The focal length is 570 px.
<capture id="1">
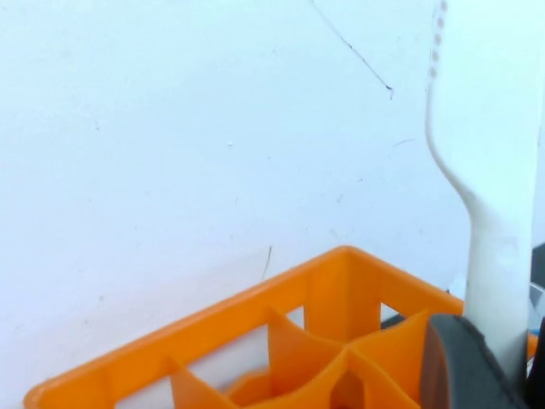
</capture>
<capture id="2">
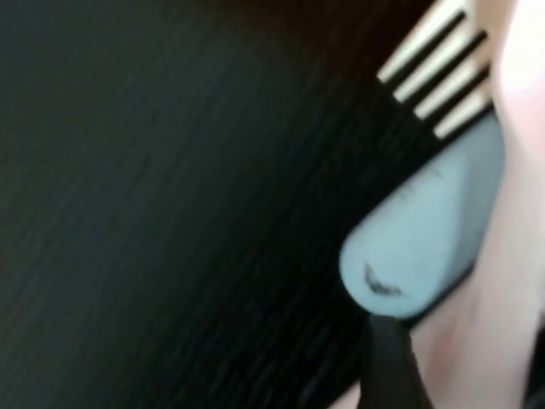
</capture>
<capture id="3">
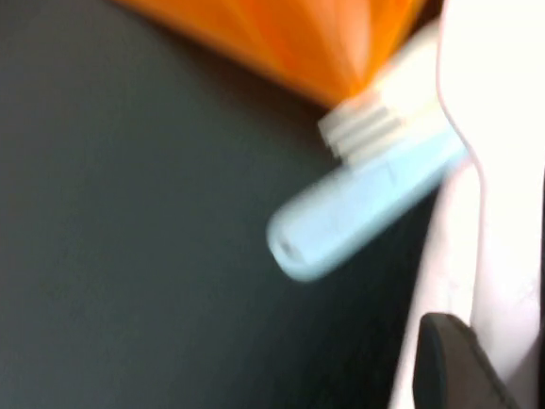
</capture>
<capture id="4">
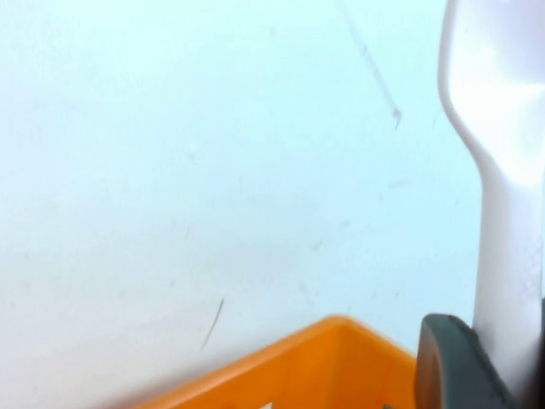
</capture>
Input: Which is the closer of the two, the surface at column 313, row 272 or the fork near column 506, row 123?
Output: The fork near column 506, row 123.
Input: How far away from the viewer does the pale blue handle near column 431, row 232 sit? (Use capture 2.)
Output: 5.1in.
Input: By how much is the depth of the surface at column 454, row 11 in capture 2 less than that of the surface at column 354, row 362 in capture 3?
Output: 3.2in.
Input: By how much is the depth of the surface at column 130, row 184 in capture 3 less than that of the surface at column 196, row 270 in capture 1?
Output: 4.2in.
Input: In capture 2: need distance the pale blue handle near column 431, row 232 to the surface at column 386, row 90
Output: 1.4in.
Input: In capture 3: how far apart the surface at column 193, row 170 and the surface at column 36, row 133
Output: 3.4in.
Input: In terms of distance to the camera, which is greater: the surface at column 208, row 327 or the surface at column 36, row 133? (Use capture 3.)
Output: The surface at column 36, row 133.
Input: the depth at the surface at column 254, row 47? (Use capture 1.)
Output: 13.5in.
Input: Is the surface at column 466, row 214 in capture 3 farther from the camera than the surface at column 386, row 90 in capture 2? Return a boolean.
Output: True
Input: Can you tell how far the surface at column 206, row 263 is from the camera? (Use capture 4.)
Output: 10.7in.
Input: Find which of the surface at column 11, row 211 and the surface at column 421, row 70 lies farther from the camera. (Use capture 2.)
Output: The surface at column 11, row 211.
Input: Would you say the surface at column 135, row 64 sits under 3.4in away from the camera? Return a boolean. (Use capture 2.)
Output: False
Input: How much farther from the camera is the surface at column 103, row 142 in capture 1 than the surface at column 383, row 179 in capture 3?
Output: 3.3in.
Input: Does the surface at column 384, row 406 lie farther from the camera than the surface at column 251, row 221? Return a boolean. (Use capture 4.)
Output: False
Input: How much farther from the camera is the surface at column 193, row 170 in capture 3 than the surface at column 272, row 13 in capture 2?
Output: 4.1in.
